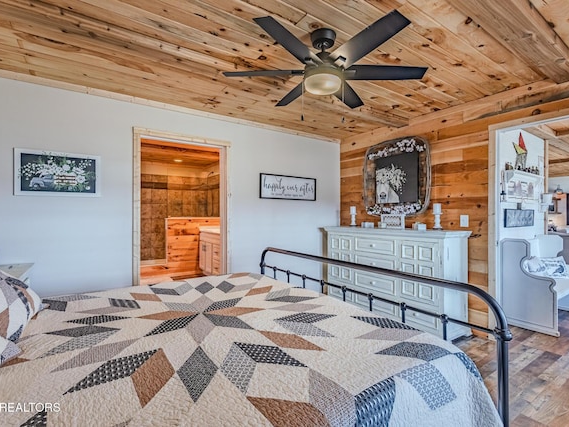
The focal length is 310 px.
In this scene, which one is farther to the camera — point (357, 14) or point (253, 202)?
point (253, 202)

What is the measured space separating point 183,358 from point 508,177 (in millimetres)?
3635

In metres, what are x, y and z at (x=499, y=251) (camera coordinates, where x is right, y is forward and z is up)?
(2.18, 3.10, -0.38)

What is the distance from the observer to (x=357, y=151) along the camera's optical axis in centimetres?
442

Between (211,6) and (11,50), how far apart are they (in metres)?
1.60

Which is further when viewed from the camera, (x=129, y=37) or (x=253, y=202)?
(x=253, y=202)

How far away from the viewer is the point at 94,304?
1.75 meters

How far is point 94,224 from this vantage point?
2.91 m

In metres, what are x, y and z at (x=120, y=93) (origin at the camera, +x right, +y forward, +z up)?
(-1.57, 3.00, 1.15)

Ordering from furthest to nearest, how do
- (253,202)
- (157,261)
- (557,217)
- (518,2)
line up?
(557,217) → (157,261) → (253,202) → (518,2)

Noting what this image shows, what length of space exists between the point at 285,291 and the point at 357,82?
6.16 feet

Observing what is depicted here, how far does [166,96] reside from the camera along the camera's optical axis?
3.08 meters

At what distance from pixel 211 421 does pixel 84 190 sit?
108 inches

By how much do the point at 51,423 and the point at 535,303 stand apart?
403 centimetres

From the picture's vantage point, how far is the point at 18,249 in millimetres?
2598

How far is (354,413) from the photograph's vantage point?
33.3 inches

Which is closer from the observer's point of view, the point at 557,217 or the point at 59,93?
the point at 59,93

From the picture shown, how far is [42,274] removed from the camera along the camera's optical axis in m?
2.69

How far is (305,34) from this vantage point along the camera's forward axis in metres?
2.00

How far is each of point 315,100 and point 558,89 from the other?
2052 mm

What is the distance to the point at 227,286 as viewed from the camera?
213cm

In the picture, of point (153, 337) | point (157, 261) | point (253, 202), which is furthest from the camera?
point (157, 261)

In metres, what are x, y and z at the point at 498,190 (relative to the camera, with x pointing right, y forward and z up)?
(2.09, 2.98, 0.23)
